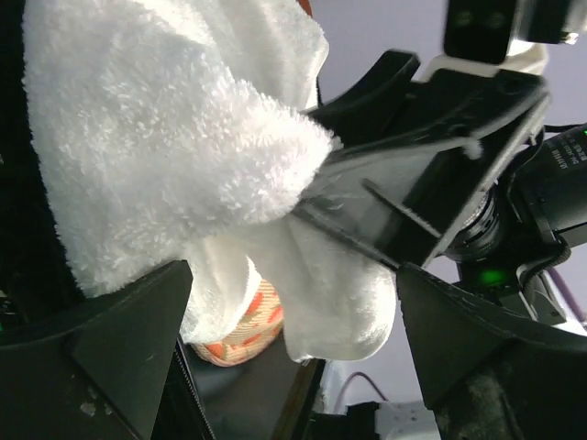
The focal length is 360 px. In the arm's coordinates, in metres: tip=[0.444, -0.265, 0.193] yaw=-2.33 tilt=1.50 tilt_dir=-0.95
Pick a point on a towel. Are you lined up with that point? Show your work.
Towel: pixel (176, 144)
Going straight down, the gripper lands at: (5, 306)
Gap right in the picture ≈ -0.067 m, after correcting for the viewing angle (in raw pixels, the point is right of the landing spot)
Gap up in the picture ≈ 0.017 m
Picture right, in the arm's axes = (cos(yaw), sin(yaw)) = (cos(-2.33), sin(-2.33)) = (-0.688, -0.725)
Picture up, in the arm's axes = (-sin(yaw), cos(yaw)) = (0.725, -0.688)
Move = gap right * picture right + gap up * picture up = -0.067 * (-0.688, -0.725) + 0.017 * (0.725, -0.688) = (0.058, 0.037) m
Target = tip + move = (0.444, -0.265) + (0.058, 0.037) = (0.502, -0.228) m
Length of the move = sqrt(0.058^2 + 0.037^2) = 0.069 m
Lined up (within 0.02 m)? 0.069 >= 0.02, so no
